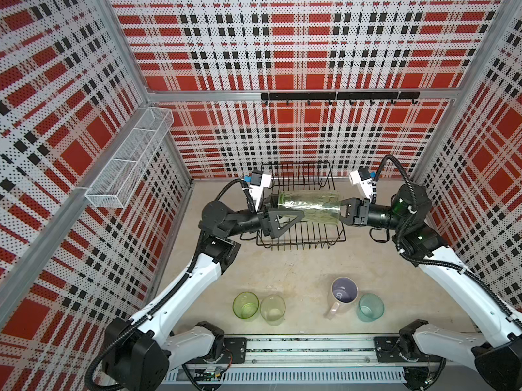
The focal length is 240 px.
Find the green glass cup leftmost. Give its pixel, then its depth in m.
(246, 305), 0.831 m
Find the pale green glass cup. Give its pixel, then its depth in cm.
(272, 303), 73.9 cm
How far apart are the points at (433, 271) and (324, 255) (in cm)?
50.1
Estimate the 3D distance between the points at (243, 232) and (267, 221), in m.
0.092
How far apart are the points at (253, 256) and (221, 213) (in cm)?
50.4
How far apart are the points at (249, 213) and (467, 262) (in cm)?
87.3
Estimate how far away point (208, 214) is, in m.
0.506
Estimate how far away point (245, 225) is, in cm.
56.4
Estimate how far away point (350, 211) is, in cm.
57.6
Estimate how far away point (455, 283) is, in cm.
45.9
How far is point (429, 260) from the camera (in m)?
0.493
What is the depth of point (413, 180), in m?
1.250
